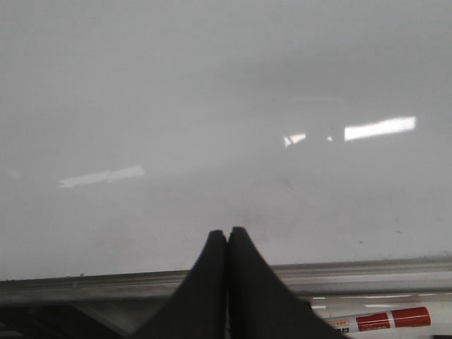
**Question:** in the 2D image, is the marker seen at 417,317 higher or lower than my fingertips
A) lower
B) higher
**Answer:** A

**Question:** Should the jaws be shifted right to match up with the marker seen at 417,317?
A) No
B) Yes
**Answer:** B

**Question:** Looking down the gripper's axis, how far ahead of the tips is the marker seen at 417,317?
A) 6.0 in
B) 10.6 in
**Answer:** A

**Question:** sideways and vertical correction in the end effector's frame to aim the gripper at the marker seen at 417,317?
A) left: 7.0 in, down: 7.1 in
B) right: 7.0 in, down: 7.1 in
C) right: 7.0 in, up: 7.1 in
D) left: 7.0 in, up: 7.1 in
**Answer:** B

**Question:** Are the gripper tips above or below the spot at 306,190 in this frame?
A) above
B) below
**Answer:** B

